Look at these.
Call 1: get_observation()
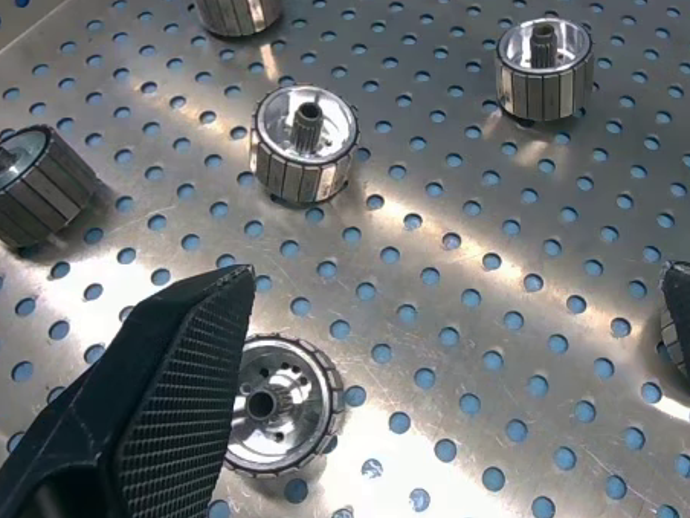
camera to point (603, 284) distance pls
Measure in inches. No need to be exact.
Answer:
8
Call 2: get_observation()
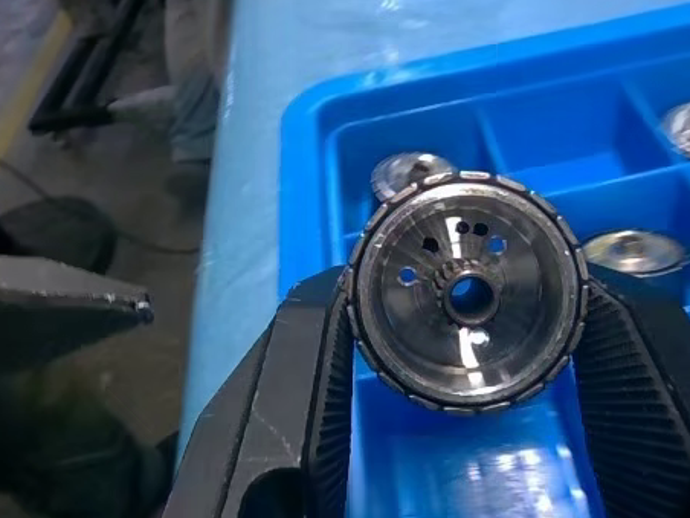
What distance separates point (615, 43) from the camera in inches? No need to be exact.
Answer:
8
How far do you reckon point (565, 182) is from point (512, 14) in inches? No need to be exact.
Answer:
7
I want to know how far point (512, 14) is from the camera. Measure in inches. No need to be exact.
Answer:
13
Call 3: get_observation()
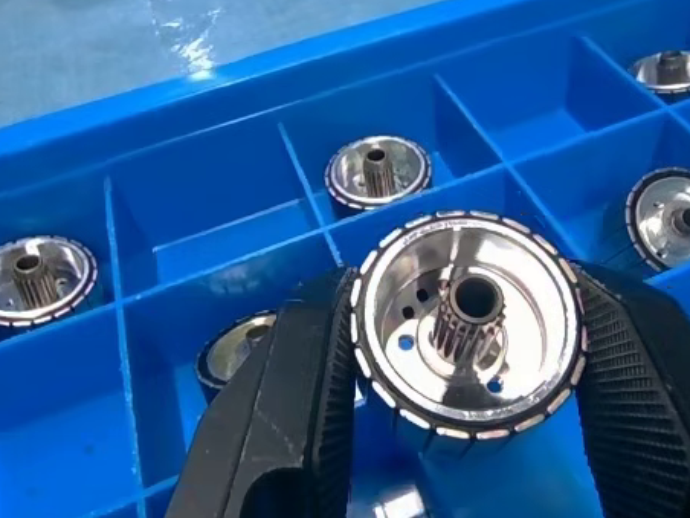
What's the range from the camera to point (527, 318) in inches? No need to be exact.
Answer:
4
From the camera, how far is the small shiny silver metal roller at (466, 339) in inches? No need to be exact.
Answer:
3
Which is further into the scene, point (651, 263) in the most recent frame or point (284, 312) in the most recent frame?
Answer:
point (651, 263) in the most recent frame
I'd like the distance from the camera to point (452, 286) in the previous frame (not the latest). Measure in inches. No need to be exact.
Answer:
3
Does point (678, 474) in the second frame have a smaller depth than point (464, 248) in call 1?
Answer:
yes
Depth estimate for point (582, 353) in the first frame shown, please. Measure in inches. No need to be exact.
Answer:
8
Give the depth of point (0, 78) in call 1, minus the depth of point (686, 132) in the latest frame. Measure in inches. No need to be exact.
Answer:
4
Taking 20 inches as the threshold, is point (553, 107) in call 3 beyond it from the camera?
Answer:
no
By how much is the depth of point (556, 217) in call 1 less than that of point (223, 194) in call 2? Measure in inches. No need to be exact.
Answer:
3
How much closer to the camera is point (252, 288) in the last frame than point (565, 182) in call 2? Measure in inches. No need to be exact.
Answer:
2
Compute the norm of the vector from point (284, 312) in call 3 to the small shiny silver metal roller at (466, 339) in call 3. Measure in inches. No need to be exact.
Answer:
1
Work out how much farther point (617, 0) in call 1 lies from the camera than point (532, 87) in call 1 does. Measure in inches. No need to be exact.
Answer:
2
